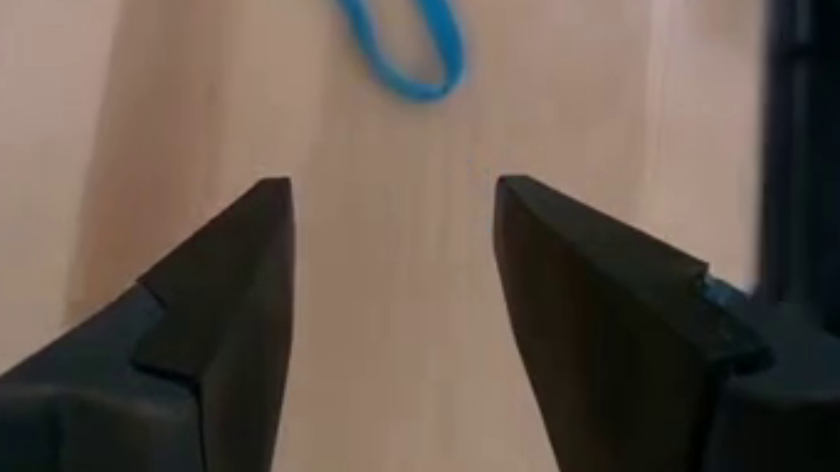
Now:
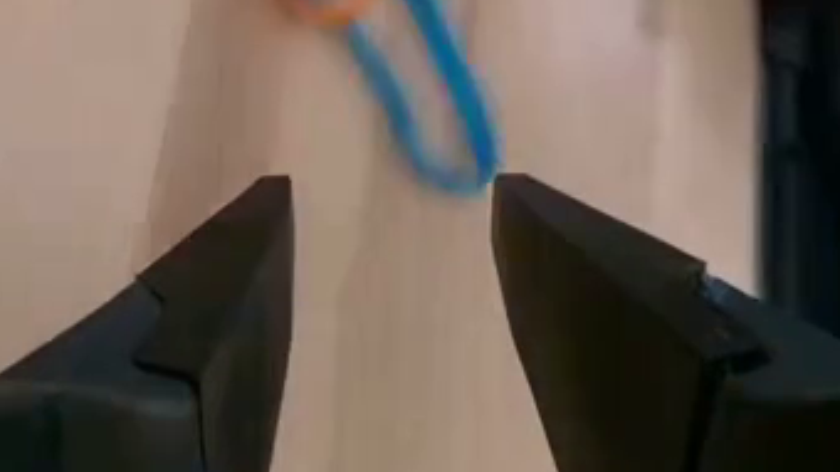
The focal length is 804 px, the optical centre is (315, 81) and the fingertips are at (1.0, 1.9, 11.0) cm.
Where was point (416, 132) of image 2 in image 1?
[378, 39]
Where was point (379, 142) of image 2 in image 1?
[338, 48]
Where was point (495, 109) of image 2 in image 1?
[465, 14]
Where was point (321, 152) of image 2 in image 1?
[277, 64]
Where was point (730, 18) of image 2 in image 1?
out of view
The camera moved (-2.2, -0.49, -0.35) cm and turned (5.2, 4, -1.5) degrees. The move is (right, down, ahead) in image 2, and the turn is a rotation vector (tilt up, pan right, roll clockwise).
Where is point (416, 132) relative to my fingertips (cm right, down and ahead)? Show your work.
Match in image 1: (378, 39)
Lens distortion: small
Corrected for the turn = (378, 39) rotated by (-5.2, -4, 1.5) degrees = (322, 113)
Parallax in x = 322 - 416 = -94 px
Pixels from centre = 322 - 315 = 7 px
Depth = (focal length * move right - pixels from centre * move ahead) / parallax = (804 * (-2.2) - 7 * (-0.35)) / (-94) = (-1768.8 - (-2.45)) / (-94) = -1766.35 / (-94) = 18.8 cm
Right of the camera = (x - centre x) * depth / focal length = (416 - 315) * 18.8 / 804 = 2.4 cm
Down from the camera = (y - centre y) * depth / focal length = (132 - 81) * 18.8 / 804 = 1.2 cm
From the fingertips = (right, down, depth) - fingertips = (2.4, 1.2, 18.8) - (1.0, 1.9, 11.0) = (1.4, -0.7, 7.8) cm
Between the fingers? no
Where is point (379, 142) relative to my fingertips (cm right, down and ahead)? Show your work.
Match in image 1: (338, 48)
Lens distortion: small
Corrected for the turn = (338, 48) rotated by (-5.2, -4, 1.5) degrees = (282, 121)
Parallax in x = 282 - 379 = -97 px
Pixels from centre = 282 - 315 = -33 px
Depth = (focal length * move right - pixels from centre * move ahead) / parallax = (804 * (-2.2) - (-33) * (-0.35)) / (-97) = (-1768.8 - 11.55) / (-97) = -1780.35 / (-97) = 18.4 cm
Right of the camera = (x - centre x) * depth / focal length = (379 - 315) * 18.4 / 804 = 1.5 cm
Down from the camera = (y - centre y) * depth / focal length = (142 - 81) * 18.4 / 804 = 1.4 cm
From the fingertips = (right, down, depth) - fingertips = (1.5, 1.4, 18.4) - (1.0, 1.9, 11.0) = (0.5, -0.5, 7.4) cm
Between the fingers? no
